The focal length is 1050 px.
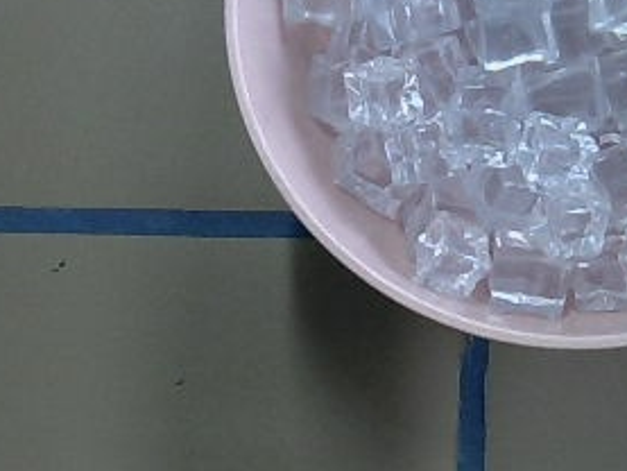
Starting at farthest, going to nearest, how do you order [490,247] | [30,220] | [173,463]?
1. [30,220]
2. [173,463]
3. [490,247]

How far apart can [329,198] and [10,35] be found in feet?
0.58

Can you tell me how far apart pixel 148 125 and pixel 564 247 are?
176mm

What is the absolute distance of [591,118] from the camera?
0.33m

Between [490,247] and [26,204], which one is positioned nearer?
[490,247]

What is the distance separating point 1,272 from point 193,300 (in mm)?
77

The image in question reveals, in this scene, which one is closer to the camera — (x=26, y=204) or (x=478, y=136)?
(x=478, y=136)

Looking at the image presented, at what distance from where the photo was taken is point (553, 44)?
1.075 ft

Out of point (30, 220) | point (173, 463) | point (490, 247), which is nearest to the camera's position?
point (490, 247)

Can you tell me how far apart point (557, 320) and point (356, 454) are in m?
0.11

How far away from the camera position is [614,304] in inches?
12.75

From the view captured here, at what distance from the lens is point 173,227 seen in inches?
16.13

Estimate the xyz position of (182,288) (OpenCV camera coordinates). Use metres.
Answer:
(-0.050, 0.021, 0.405)

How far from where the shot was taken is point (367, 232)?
0.33 metres

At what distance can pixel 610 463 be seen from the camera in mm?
367

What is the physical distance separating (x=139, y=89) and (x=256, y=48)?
10.9cm

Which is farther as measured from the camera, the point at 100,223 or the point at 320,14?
the point at 100,223

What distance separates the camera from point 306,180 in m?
0.32

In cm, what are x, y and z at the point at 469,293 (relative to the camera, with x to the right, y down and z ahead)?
(4.9, 1.8, 32.6)

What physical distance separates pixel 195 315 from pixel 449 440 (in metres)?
0.11

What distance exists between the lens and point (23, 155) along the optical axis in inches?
16.73

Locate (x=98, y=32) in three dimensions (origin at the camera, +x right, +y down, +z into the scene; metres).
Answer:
(-0.084, -0.079, 0.428)

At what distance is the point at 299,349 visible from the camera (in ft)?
1.29
